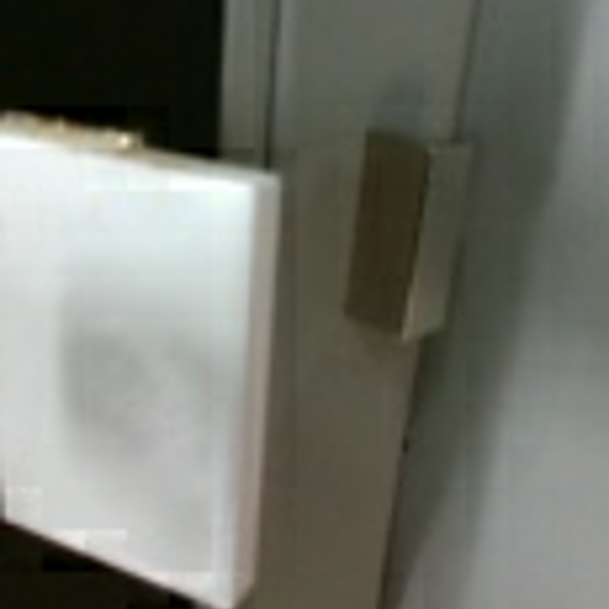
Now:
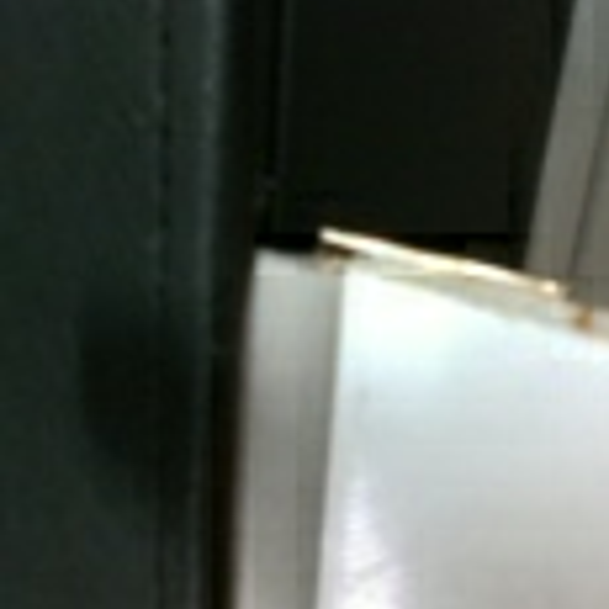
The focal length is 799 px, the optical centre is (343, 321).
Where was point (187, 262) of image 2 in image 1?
out of view
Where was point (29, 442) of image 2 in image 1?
out of view
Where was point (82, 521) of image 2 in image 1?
out of view
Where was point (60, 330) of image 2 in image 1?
out of view
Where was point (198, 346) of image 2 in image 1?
out of view
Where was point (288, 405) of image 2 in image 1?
out of view
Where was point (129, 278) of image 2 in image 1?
out of view
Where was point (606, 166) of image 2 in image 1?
[280, 90]
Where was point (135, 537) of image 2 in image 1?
out of view
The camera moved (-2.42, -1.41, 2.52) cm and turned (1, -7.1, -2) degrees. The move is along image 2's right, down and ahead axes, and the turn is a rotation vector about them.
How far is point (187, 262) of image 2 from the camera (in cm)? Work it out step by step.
In image 1: out of view, so can't triangulate
Estimated depth ≈ 6.4 cm
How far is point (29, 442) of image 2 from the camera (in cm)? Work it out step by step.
In image 1: out of view, so can't triangulate
Estimated depth ≈ 9.1 cm
